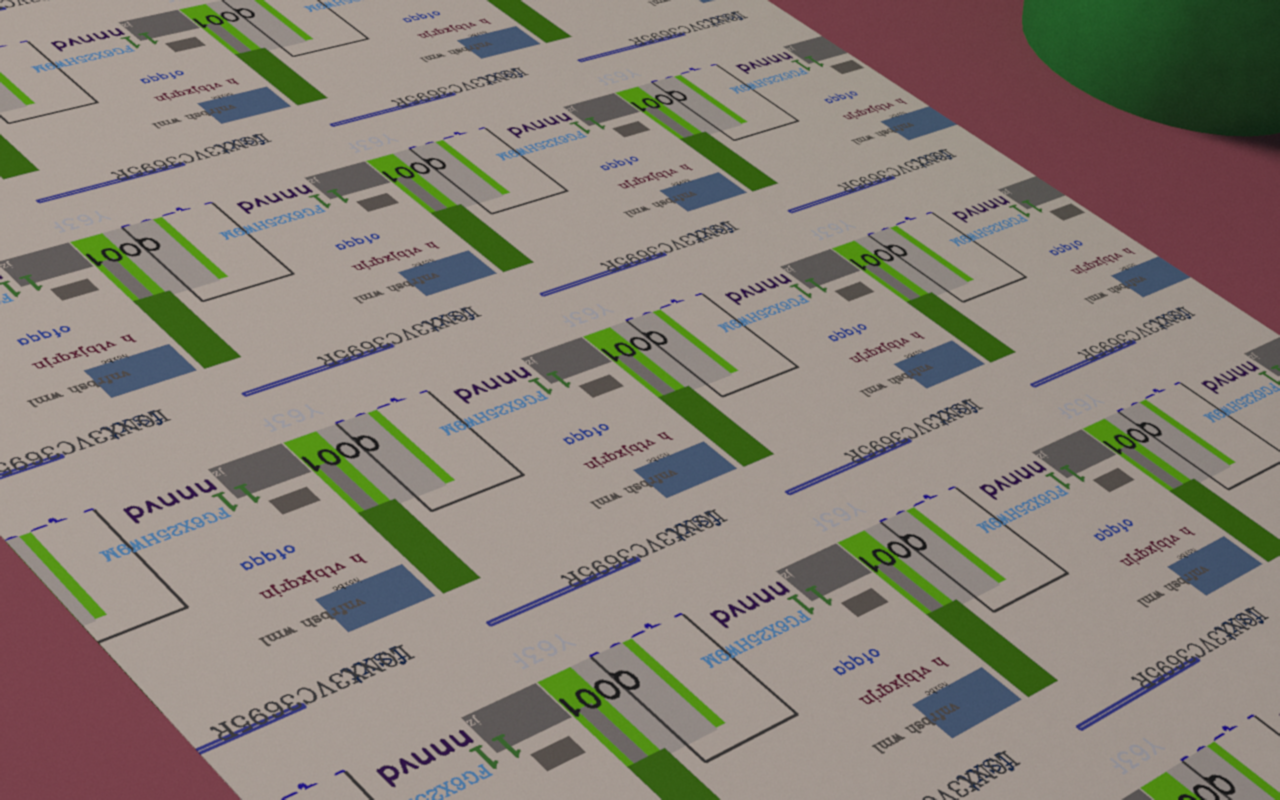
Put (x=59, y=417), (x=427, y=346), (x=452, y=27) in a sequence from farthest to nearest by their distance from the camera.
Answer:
(x=452, y=27) → (x=427, y=346) → (x=59, y=417)

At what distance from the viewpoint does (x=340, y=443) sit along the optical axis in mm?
342

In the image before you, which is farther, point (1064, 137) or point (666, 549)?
point (1064, 137)

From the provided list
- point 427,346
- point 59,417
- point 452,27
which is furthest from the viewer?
point 452,27

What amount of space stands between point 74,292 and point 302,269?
1.40 inches

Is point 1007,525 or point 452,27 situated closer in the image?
point 1007,525

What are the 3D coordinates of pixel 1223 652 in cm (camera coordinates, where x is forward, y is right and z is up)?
(34.1, 8.2, -3.5)

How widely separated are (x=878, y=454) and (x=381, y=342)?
0.250 ft

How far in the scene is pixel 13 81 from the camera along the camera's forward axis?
0.404 meters

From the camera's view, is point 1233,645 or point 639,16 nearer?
point 1233,645

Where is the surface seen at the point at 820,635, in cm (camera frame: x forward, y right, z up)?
(32.8, 2.4, -3.2)

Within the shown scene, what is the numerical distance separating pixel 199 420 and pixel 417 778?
7.3 centimetres

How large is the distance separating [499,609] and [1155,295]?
15.1 cm

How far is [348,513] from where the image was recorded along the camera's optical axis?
0.330 m

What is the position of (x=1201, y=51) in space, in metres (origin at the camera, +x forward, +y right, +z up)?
(0.457, 0.106, 0.065)

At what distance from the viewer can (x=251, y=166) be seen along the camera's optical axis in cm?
39.7

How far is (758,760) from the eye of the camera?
0.306m

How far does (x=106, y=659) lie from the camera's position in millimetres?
299

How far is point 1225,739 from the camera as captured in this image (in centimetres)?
32.6

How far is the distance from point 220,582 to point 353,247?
0.276 ft

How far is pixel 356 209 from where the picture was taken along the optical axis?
0.392 metres

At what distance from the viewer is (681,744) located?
306mm

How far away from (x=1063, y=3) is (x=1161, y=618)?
0.166 m
